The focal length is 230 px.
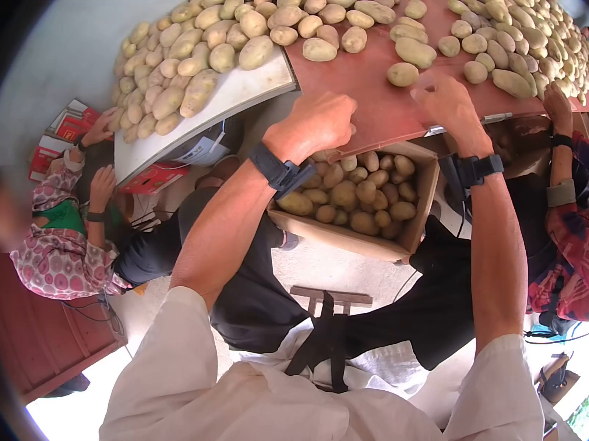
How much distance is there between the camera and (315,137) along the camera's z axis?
0.779 feet

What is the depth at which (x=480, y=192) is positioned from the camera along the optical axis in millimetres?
205

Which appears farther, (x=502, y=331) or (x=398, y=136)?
(x=398, y=136)

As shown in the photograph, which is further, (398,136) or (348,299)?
(348,299)

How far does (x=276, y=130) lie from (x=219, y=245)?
0.480 feet

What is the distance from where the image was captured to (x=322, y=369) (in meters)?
0.354

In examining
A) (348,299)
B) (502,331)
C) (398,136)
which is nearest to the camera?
(502,331)

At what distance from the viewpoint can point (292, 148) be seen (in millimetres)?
232

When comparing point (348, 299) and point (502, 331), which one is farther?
point (348, 299)

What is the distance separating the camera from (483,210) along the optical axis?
0.663 ft

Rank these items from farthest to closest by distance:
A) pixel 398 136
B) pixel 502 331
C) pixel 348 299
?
1. pixel 348 299
2. pixel 398 136
3. pixel 502 331

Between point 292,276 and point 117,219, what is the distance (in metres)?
0.698

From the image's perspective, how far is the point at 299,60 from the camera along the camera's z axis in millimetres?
380

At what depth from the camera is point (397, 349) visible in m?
0.327

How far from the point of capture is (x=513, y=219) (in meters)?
0.172

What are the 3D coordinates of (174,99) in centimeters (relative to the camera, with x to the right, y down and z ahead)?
(-26.7, -26.1, 39.0)

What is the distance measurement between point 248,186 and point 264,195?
0.067 ft

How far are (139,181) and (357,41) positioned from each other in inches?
34.07

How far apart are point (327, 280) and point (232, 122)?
668 millimetres

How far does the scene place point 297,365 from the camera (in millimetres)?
349

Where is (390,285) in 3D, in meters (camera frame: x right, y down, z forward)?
(0.349, 0.240, 0.757)

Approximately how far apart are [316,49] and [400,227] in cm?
53.8

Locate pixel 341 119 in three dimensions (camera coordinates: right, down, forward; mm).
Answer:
(55, -124, 254)
